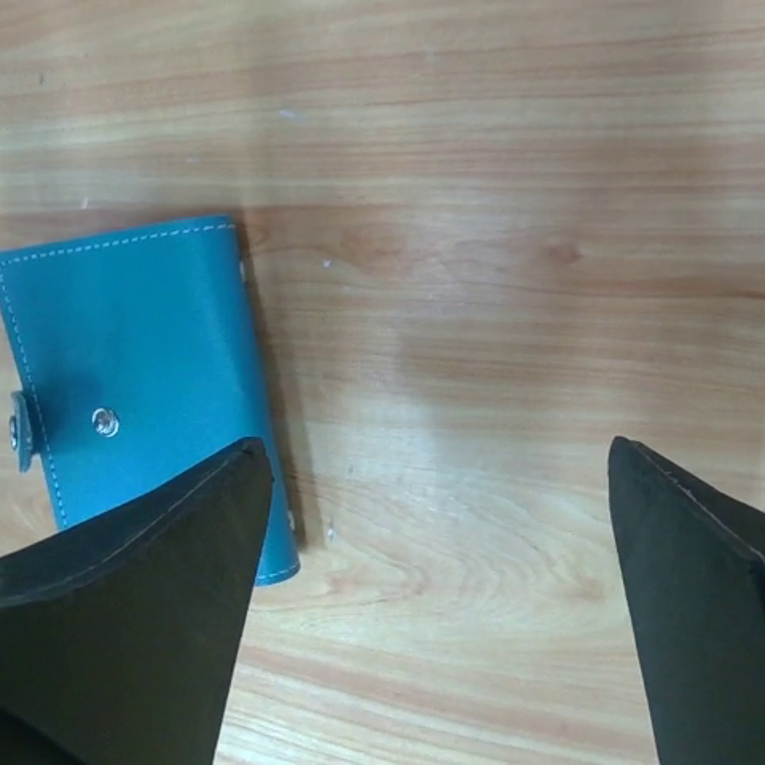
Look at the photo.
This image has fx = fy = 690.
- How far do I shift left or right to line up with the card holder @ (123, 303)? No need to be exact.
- Roughly 3 in left for the card holder @ (123, 303).
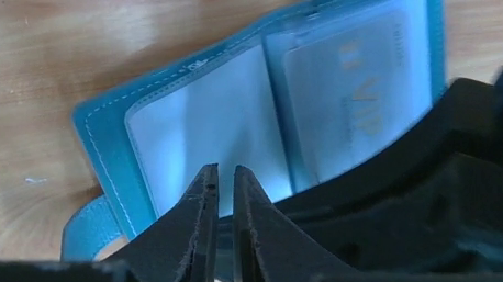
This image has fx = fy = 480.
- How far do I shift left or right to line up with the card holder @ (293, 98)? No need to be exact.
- Roughly 1 in right for the card holder @ (293, 98).
